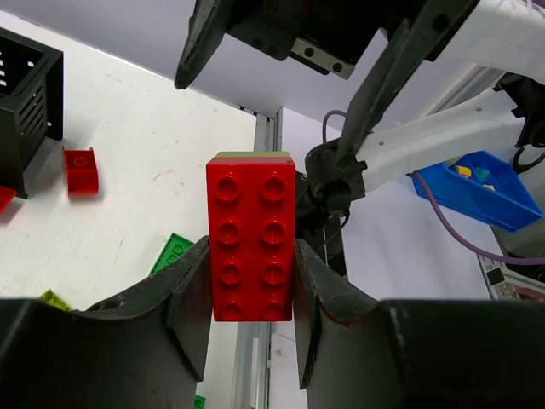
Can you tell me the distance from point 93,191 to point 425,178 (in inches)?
26.15

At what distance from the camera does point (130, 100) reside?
53.5 cm

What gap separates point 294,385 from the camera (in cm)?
38.7

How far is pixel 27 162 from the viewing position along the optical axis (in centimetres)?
39.0

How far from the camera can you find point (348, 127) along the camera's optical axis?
0.552 feet

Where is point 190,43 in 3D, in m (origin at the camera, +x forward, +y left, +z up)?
(0.145, 0.033, 0.071)

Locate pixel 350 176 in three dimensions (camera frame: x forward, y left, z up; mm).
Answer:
(424, -107, 39)

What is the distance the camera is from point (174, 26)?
590mm

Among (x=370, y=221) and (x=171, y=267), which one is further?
(x=370, y=221)

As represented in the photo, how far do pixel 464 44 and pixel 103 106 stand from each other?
47.2 centimetres

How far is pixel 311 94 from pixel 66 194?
497 mm

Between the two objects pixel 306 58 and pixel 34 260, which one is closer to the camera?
pixel 306 58

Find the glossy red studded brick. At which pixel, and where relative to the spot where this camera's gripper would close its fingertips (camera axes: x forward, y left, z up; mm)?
[250, 239], offset (-26, 0, 5)

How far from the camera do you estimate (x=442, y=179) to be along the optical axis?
72.9cm

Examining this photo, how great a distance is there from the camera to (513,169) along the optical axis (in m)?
0.932

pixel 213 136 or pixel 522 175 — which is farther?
pixel 522 175

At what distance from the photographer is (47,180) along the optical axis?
397mm

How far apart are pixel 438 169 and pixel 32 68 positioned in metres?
0.723
